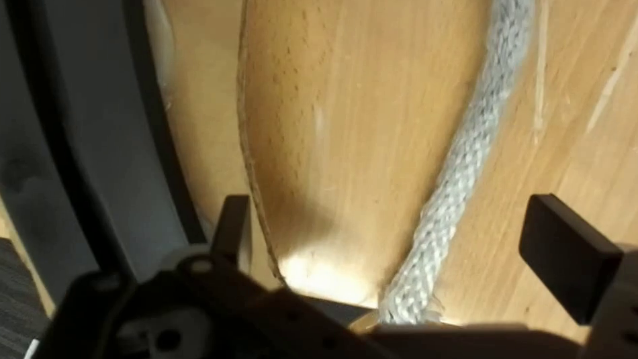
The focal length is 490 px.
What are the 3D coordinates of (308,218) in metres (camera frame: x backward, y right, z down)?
(-0.266, -0.006, 0.021)

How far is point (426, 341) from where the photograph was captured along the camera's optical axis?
3.59 inches

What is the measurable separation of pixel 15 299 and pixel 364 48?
1.521 meters

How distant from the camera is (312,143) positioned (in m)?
0.252

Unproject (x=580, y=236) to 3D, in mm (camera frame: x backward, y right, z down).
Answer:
(-131, 69, 15)

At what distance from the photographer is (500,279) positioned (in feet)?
0.907

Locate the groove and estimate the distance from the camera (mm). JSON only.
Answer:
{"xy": [48, 103], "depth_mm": 171}

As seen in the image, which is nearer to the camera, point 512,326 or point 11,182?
point 512,326

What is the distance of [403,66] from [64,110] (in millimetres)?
148

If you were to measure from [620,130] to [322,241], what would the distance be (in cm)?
15.8

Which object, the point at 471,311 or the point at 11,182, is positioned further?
the point at 471,311

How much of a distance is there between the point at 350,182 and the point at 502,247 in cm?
9.1

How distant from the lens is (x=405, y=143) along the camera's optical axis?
0.821 feet

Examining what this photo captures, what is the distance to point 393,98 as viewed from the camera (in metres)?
0.242

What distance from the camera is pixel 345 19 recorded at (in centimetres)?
23.0

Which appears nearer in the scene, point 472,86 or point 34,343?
point 472,86

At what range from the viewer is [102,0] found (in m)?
0.157

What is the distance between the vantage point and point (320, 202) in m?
0.263
